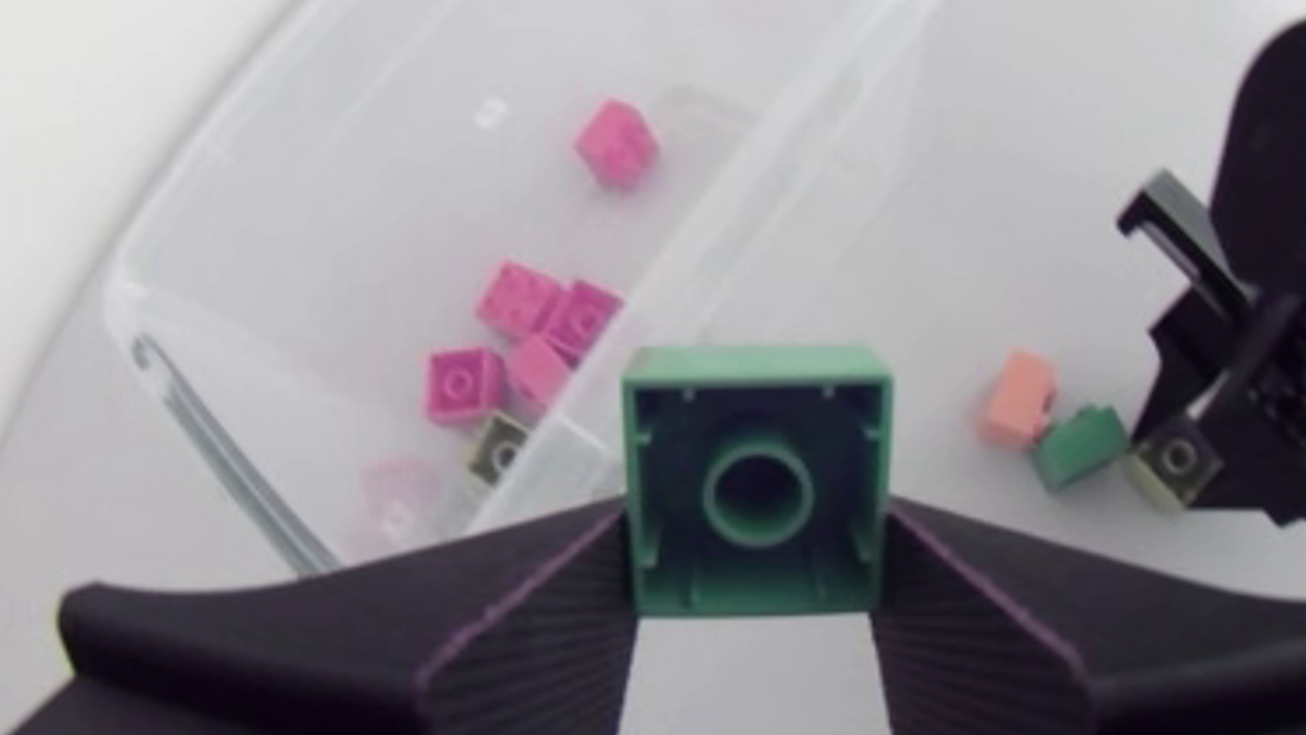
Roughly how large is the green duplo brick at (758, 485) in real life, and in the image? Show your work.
Real size ≈ 3.3 cm
Edge pixels: (758, 348), (758, 614)
Apparent size = 614 − 348 = 266 px
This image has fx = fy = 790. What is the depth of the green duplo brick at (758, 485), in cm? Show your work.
Depth = focal length × real size / apparent size = 790 × 3.3 / 266 = 9.8 cm
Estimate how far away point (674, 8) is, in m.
0.366
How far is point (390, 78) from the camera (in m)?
0.271
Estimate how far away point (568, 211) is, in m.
0.392
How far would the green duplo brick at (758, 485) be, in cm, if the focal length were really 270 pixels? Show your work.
Depth = focal length × real size / apparent size = 270 × 3.3 / 266 = 3.3 cm
